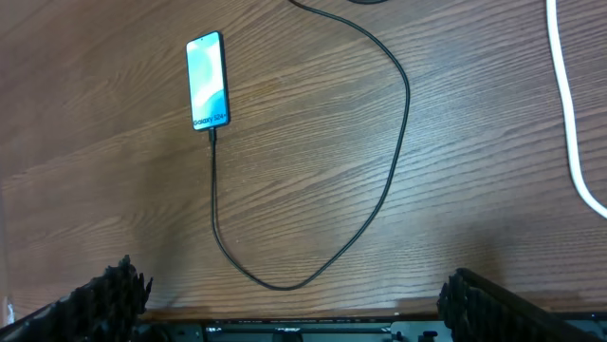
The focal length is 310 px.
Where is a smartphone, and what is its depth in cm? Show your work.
Location: (207, 77)
Opposite edges: (203, 36), (212, 127)
Apparent size = sqrt((212 - 203)^2 + (127 - 36)^2) = 91 px
Physical size ≈ 15.6 cm
Distance = focal length * physical size / apparent size = 310 * 15.6 / 91 = 53.1 cm
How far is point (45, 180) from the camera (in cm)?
72.9
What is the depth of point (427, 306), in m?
0.363
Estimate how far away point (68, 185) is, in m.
0.690
